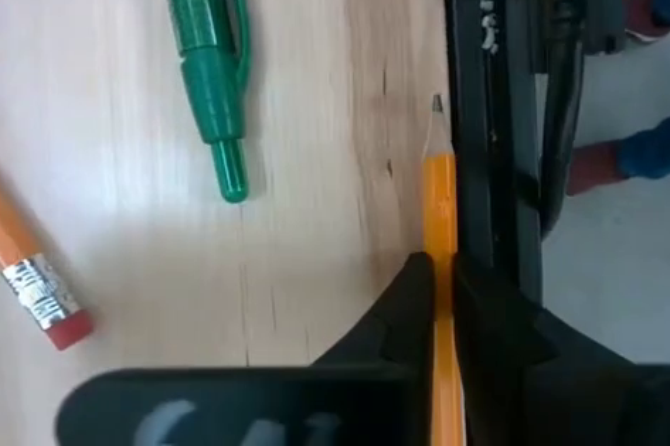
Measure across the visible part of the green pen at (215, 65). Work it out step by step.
Physical size ≈ 1.2 cm
Endpoints: (183, 72), (250, 59)
Size in the image = √((250 - 183)² + (72 - 59)²) = 68 px
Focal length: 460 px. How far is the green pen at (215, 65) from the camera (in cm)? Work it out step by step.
Depth = focal length × physical size / size in the image = 460 × 1.2 / 68 = 8.1 cm
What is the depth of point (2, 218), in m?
0.083
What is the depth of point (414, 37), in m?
0.093
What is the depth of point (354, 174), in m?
0.094
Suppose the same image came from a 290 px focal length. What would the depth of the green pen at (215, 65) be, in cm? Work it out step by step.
Depth = focal length × physical size / size in the image = 290 × 1.2 / 68 = 5.1 cm
